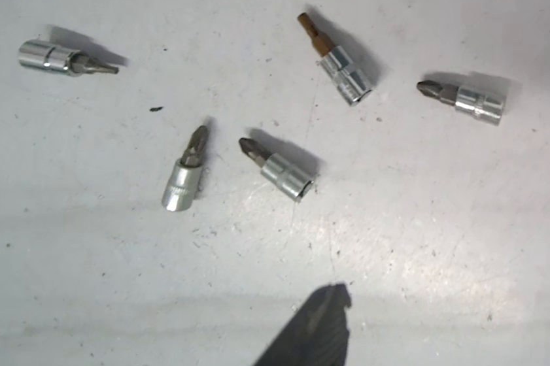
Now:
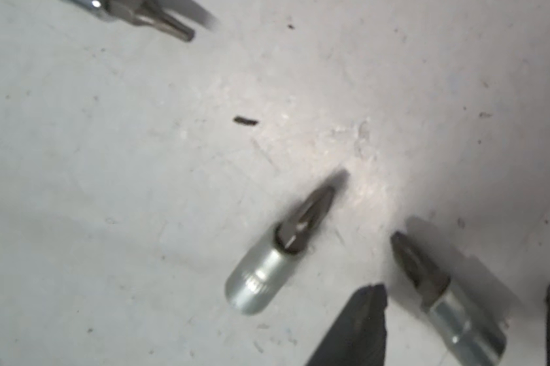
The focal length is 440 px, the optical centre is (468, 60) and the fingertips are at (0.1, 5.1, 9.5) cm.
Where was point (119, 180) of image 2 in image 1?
[100, 170]
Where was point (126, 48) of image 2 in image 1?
[89, 92]
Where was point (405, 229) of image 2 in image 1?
[248, 136]
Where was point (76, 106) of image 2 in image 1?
[70, 135]
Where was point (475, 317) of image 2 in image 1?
[290, 169]
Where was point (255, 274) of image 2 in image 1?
[176, 184]
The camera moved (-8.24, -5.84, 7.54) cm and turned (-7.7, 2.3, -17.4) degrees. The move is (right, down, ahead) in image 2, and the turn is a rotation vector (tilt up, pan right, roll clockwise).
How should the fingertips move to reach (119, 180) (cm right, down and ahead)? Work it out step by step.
Same point in image 1: (100, 170)
Lens distortion: small
Without the rotation = (100, 170) rotated by (7.7, -2.3, 17.4) degrees = (64, -7)
Disparity in y = -7 - 180 = -187 px
Pixels from centre = -7 - 60 = -67 px
Depth = (focal length * move down - pixels from centre * move ahead) / disparity = (440 * (-5.84) - (-67) * 7.54) / (-187) = (-2569.6 - (-505.18)) / (-187) = -2064.42 / (-187) = 11.0 cm
Right of the camera ≈ -8.8 cm
Down from the camera ≈ 2.8 cm
Offset = (right, down, depth) - fingertips = (-8.8, 2.8, 11.0) - (0.1, 5.1, 9.5) = (-8.9, -2.3, 1.5) cm
Between the fingers? no
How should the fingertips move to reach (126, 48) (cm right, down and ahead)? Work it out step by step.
Same point in image 1: (89, 92)
Lens distortion: small
Without the rotation = (89, 92) rotated by (7.7, -2.3, 17.4) degrees = (68, -90)
Disparity in y = -90 - 48 = -138 px
Pixels from centre = -90 - 60 = -150 px
Depth = (focal length * move down - pixels from centre * move ahead) / disparity = (440 * (-5.84) - (-150) * 7.54) / (-138) = (-2569.6 - (-1131)) / (-138) = -1438.6 / (-138) = 10.4 cm
Right of the camera = (x - centre x) * depth / focal length = (126 - 468) * 10.4 / 440 = -8.1 cm
Down from the camera = (y - centre y) * depth / focal length = (48 - 60) * 10.4 / 440 = -0.3 cm
Offset = (right, down, depth) - fingertips = (-8.1, -0.3, 10.4) - (0.1, 5.1, 9.5) = (-8.2, -5.4, 0.9) cm
Between the fingers? no
